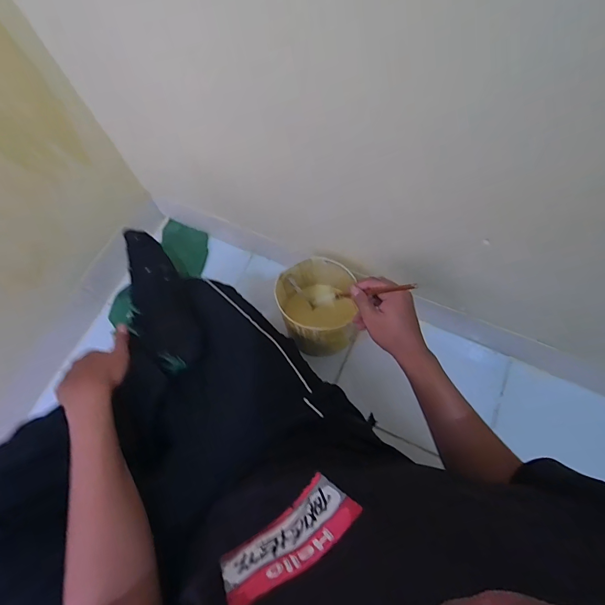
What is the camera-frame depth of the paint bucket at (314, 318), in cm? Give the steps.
Edge pixels: (317, 257), (317, 356)
Real size across the line of sight ≈ 19.6 cm
Size in the image = 356 − 257 = 99 px
Focal length ≈ 360 px
Distance = focal length × real size / size in the image = 360 × 19.6 / 99 = 71.3 cm
